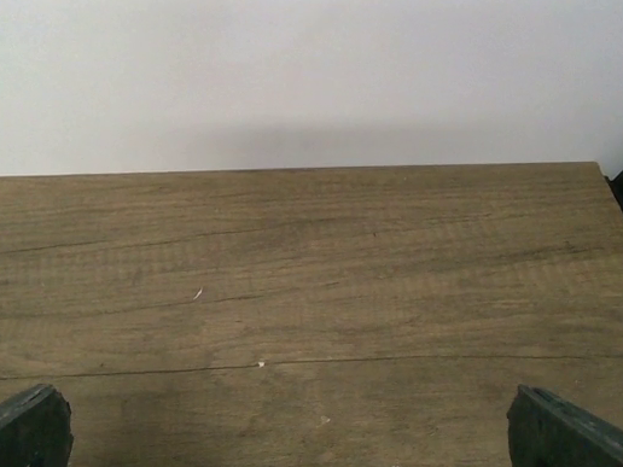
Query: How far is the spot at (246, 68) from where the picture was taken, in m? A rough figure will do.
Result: approx. 0.32m
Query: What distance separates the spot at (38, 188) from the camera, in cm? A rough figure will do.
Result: approx. 37cm
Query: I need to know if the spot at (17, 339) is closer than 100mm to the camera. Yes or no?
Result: no
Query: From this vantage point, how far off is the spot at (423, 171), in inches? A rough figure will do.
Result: approx. 16in
